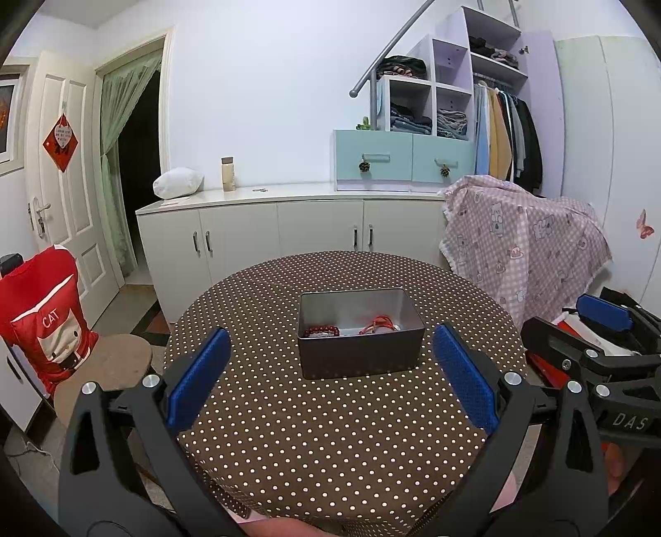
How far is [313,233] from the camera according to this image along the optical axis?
111.9cm

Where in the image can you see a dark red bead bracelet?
[322,331]

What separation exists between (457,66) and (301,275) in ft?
4.779

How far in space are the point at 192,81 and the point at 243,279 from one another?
1512 millimetres

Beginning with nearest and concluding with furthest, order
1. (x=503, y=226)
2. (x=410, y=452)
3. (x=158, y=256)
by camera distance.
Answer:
1. (x=410, y=452)
2. (x=503, y=226)
3. (x=158, y=256)

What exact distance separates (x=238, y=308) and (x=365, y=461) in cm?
31.5

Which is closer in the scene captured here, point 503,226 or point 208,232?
point 503,226

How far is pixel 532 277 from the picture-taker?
0.736 m

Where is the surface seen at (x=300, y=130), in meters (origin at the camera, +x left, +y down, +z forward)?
(0.185, -0.720, 1.347)

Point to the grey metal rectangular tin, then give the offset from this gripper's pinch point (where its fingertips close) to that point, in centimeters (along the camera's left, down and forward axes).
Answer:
(360, 351), offset (-3.0, 6.9, 13.0)

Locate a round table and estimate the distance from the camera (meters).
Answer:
[289,434], 0.203 meters

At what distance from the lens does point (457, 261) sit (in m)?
1.136

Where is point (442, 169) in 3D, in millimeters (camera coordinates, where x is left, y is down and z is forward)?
(-547, -426, 1130)

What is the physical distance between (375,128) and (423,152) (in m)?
0.257

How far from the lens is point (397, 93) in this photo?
120.1 cm

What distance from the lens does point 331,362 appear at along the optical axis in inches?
10.39

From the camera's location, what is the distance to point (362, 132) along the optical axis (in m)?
1.052

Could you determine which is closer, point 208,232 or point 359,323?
point 359,323

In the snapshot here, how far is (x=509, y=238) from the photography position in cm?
75.8

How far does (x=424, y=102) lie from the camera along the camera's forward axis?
1.097 metres
